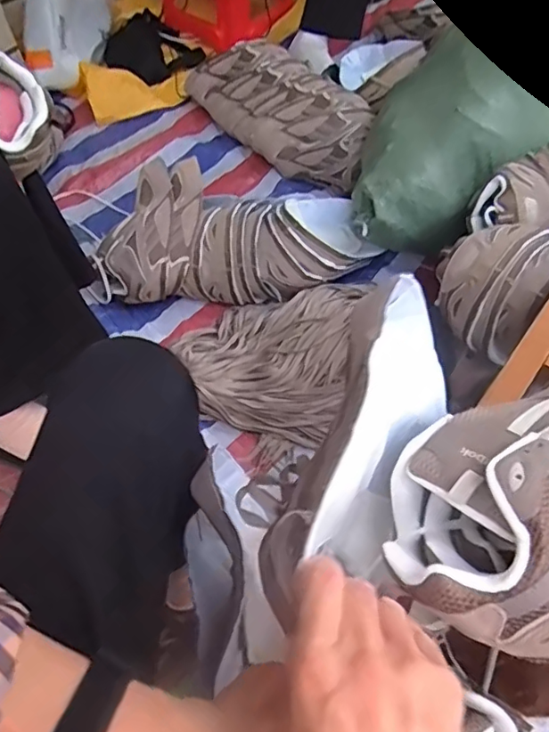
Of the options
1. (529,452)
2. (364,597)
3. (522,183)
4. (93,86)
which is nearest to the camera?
(364,597)

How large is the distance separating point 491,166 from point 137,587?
84.4 cm

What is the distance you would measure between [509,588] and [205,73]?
55.72 inches

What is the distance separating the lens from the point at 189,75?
1427 mm

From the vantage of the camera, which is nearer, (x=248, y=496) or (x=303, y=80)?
(x=248, y=496)

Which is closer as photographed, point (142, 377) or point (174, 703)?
point (174, 703)

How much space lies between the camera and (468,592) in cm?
29.4

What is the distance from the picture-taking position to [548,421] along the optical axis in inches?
13.47

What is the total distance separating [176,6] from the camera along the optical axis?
5.563 feet

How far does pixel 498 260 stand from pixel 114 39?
1378mm

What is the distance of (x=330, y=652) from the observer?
23.1 cm

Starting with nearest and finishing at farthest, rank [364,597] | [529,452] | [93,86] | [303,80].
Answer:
[364,597], [529,452], [303,80], [93,86]

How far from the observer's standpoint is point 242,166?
129.1cm

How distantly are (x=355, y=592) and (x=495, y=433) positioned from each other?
146mm

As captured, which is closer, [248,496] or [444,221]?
[248,496]

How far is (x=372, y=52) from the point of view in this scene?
1.394 meters

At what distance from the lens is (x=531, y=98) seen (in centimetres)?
86.3

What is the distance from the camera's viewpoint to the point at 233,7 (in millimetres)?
1438

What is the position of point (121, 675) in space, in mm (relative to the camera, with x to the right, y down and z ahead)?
(-74, 151, 267)

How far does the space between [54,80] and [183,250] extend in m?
0.790

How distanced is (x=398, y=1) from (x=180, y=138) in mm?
994

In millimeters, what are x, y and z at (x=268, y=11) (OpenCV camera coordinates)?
(-15, -940, 1448)

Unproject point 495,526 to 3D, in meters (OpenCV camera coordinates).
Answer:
(0.127, 0.092, 0.313)
